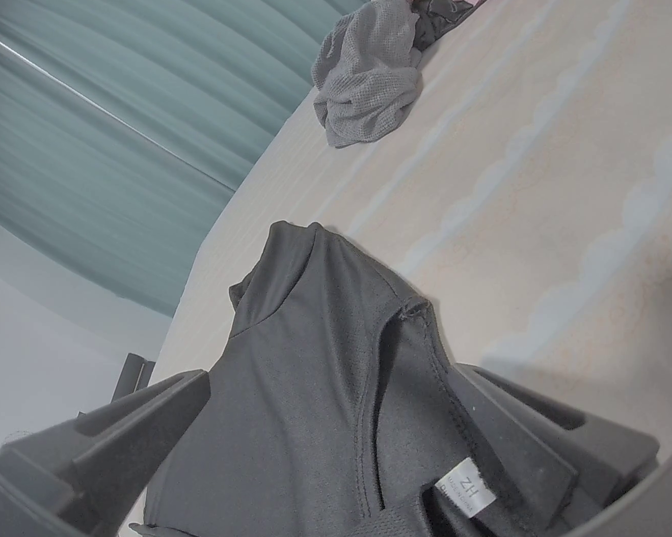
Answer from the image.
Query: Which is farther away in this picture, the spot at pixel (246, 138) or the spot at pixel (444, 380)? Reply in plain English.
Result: The spot at pixel (246, 138) sits farther back.
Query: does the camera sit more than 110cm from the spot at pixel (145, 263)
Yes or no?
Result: Yes.
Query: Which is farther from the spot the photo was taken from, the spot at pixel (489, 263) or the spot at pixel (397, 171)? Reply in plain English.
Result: I think the spot at pixel (397, 171).
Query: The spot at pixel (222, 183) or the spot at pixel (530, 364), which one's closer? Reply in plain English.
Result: The spot at pixel (530, 364) is in front.
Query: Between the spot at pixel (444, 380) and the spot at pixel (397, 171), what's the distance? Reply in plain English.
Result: Best guess: 16.4cm.
